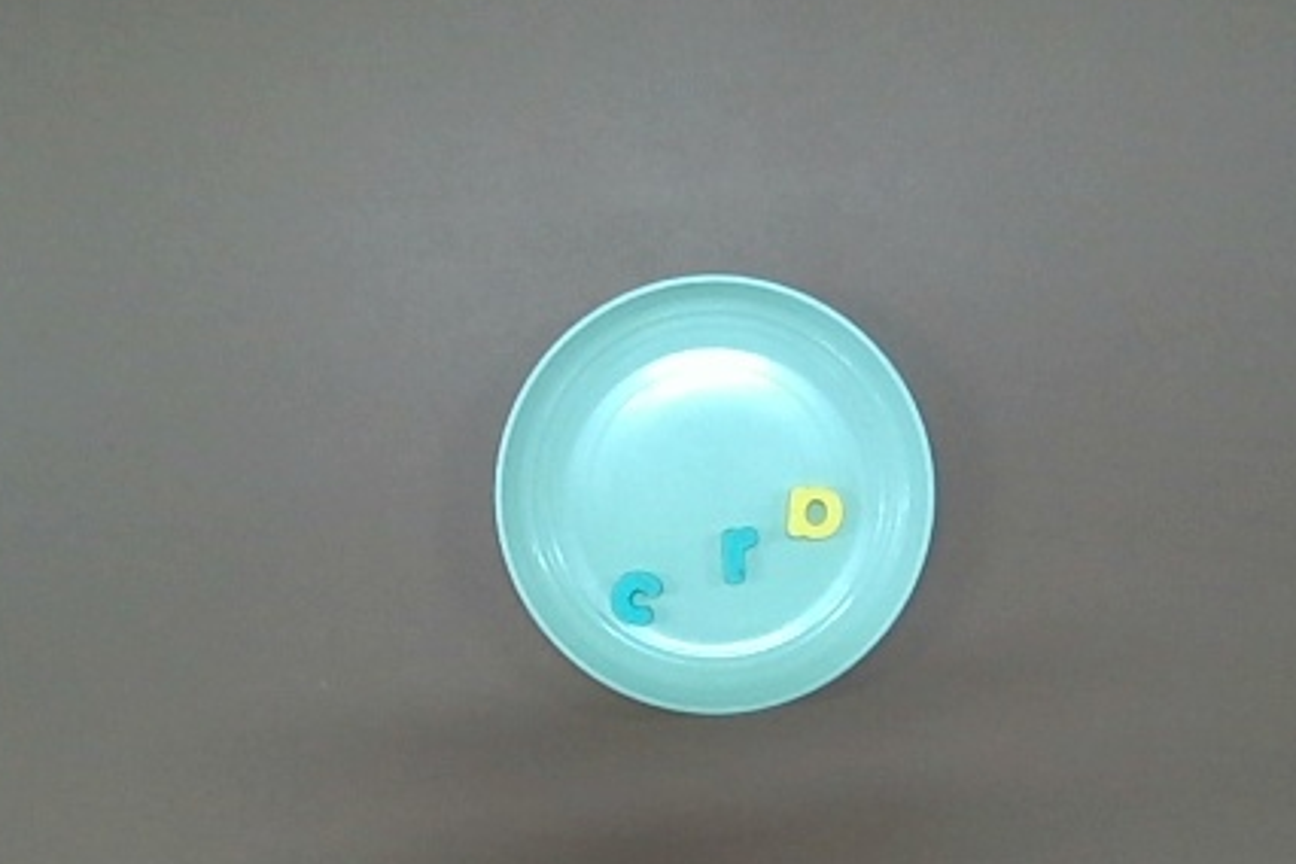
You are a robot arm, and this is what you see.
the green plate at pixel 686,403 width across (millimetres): 198
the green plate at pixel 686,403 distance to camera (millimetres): 544
